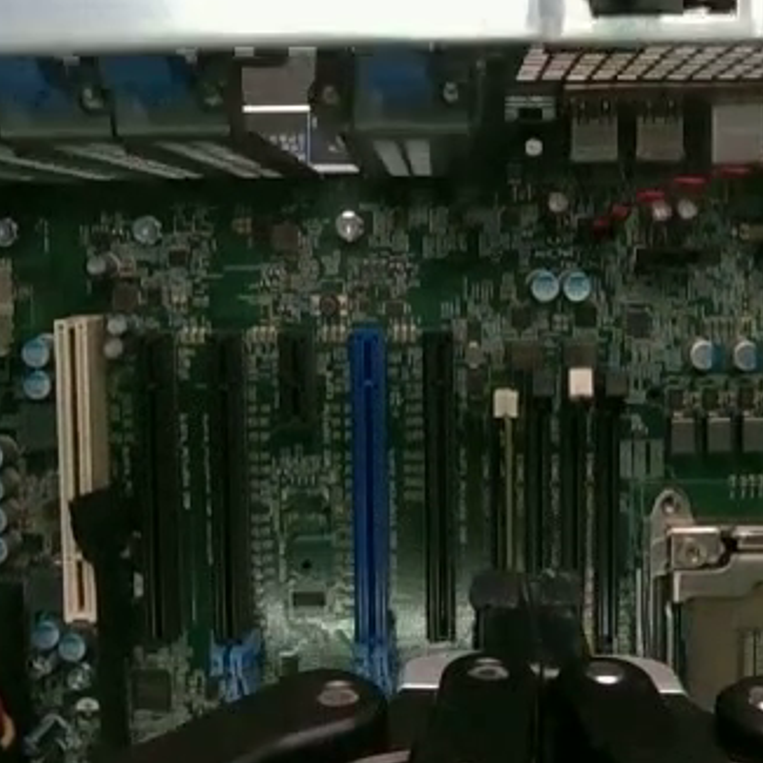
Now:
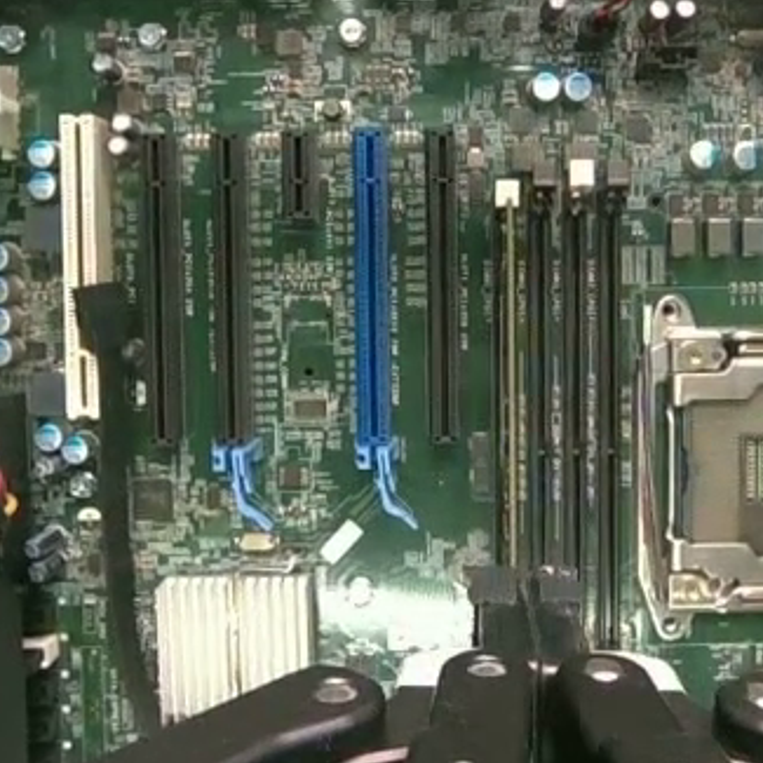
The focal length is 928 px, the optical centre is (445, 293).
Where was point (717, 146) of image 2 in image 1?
[717, 345]
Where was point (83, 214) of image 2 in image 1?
[78, 417]
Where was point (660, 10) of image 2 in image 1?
[662, 212]
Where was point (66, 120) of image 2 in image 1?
[61, 325]
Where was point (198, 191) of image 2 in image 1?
[194, 385]
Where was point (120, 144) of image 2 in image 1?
[116, 347]
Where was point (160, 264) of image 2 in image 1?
[157, 466]
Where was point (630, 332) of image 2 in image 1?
[628, 526]
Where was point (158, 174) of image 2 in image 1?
[154, 377]
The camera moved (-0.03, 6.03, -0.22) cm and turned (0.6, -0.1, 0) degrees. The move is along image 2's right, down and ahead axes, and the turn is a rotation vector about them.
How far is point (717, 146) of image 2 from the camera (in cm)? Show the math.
In image 1: (717, 345)
Lens distortion: small
With the camera's turn undone = (717, 345) rotated by (-0.6, 0.1, 0) degrees = (719, 355)
Disparity in y = 355 − 146 = 209 px
Pixels from centre = 355 − 293 = 62 px
Depth = (focal length × move down − pixels from centre × move ahead) / disparity = (928 × 6.03 − 62 × (-0.22)) / 209 = (5595.84 − (-13.64)) / 209 = 5609.48 / 209 = 26.8 cm
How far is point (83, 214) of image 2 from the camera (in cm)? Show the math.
In image 1: (78, 417)
Lens distortion: small
With the camera's turn undone = (78, 417) rotated by (-0.6, 0.1, 0) degrees = (79, 427)
Disparity in y = 427 − 214 = 213 px
Pixels from centre = 427 − 293 = 134 px
Depth = (focal length × move down − pixels from centre × move ahead) / disparity = (928 × 6.03 − 134 × (-0.22)) / 213 = (5595.84 − (-29.48)) / 213 = 5625.32 / 213 = 26.4 cm
